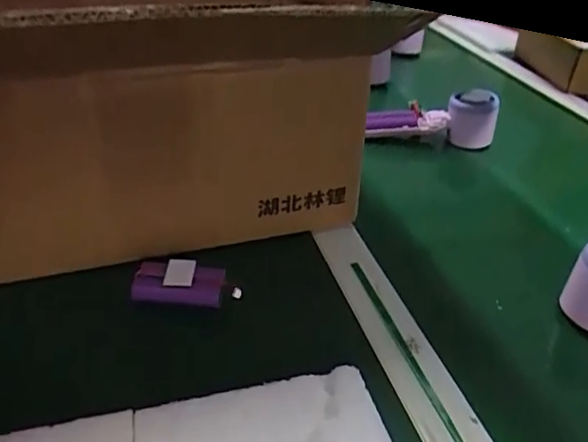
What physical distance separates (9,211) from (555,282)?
0.47 m

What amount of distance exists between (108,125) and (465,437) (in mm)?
309

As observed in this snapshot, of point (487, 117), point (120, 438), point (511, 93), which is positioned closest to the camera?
point (120, 438)

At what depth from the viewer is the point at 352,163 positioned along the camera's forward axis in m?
0.51

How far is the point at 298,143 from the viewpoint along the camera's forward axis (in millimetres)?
440

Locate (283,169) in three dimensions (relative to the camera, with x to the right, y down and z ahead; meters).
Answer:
(-0.008, -0.042, 0.460)

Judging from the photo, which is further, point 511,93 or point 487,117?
point 511,93

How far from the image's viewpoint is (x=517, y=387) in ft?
1.59

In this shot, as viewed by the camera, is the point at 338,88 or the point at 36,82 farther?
the point at 338,88

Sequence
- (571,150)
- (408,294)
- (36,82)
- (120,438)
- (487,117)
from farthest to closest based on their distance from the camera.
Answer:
(571,150), (487,117), (408,294), (36,82), (120,438)

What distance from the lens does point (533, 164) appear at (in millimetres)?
1318

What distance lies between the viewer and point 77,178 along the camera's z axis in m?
0.45

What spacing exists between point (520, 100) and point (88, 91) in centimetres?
103.4

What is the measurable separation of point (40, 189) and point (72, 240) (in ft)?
0.24

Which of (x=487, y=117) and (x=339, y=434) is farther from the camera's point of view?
(x=487, y=117)

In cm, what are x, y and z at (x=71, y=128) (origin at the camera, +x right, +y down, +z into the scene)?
(-15.6, -6.5, 39.3)

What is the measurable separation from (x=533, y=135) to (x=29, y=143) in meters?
1.12

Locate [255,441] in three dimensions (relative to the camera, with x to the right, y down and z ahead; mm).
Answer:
(-22, 126, 319)

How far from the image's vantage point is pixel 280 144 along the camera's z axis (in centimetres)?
42.7

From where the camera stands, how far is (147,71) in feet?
1.26

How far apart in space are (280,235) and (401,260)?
4.24 inches

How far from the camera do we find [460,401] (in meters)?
0.36

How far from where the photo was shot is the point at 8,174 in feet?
1.51
